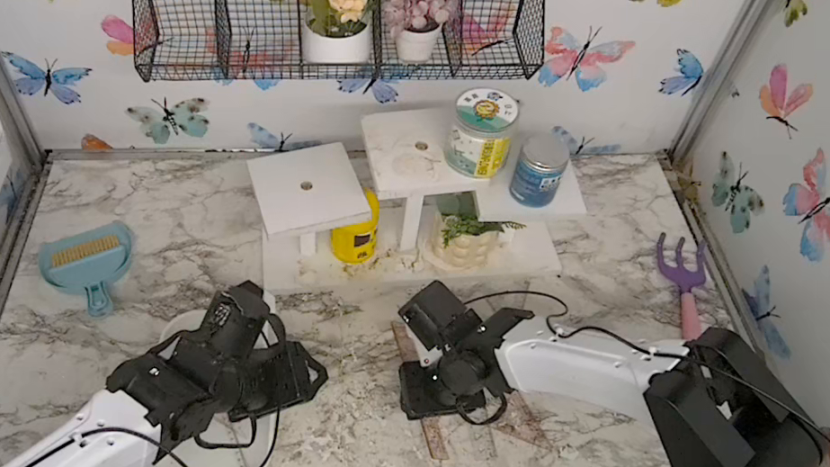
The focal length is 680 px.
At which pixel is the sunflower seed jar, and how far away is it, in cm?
(479, 148), 84.6 cm
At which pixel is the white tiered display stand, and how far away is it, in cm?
(399, 216), 103.0 cm
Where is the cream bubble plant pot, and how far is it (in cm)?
(466, 242), 100.2 cm
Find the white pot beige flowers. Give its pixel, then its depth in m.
(329, 37), 0.923 m
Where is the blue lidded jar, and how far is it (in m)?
(541, 160), 0.894 m
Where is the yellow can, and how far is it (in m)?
(354, 244), 1.021 m
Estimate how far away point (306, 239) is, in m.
1.054
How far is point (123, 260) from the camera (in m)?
1.063
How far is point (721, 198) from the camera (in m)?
1.161
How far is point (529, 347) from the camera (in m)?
0.635
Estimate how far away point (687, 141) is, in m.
1.220
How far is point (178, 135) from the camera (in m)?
1.252
